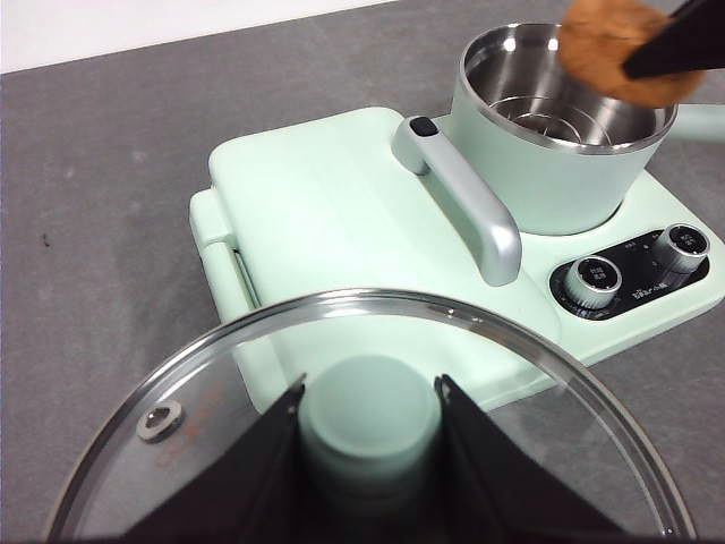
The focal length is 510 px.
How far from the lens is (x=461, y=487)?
3.34 inches

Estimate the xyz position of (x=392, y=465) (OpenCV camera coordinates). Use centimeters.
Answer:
(0.4, 3.6, 9.6)

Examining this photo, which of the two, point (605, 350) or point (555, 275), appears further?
point (555, 275)

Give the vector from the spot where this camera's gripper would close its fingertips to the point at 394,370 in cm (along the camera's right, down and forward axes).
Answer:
(0.5, -0.6, -2.2)

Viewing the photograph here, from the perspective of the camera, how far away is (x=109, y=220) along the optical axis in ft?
1.521

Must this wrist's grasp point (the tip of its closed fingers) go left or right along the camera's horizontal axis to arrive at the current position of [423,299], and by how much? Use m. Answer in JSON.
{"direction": "right", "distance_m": 0.020}

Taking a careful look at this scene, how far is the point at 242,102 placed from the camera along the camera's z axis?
578 millimetres

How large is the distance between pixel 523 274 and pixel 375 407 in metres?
0.252

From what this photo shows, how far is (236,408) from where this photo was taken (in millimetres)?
166

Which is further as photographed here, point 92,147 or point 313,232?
point 92,147

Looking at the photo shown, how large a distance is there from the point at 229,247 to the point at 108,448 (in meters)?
0.219

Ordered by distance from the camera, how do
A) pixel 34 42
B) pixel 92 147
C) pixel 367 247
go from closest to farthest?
pixel 367 247 → pixel 92 147 → pixel 34 42

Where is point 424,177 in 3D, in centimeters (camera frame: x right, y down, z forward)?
(4.0, -7.2, 38.8)

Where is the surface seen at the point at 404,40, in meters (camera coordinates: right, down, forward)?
(0.044, -0.300, 0.666)

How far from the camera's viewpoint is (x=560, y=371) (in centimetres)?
17.5

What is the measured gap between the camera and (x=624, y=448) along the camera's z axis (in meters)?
0.153

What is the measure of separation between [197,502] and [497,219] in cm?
27.0

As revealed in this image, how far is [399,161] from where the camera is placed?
39.6 centimetres

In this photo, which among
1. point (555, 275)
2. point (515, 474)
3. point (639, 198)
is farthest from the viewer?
point (639, 198)

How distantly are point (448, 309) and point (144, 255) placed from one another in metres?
0.336

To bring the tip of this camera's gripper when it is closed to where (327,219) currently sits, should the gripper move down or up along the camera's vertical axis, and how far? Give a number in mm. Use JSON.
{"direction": "up", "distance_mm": 64}

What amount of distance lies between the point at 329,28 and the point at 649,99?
487 mm

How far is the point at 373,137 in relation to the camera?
415 mm

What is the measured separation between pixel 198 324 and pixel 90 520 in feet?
0.897

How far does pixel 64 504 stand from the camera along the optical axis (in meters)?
0.137

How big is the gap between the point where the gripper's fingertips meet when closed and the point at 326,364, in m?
0.053

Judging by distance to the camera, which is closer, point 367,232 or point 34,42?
point 367,232
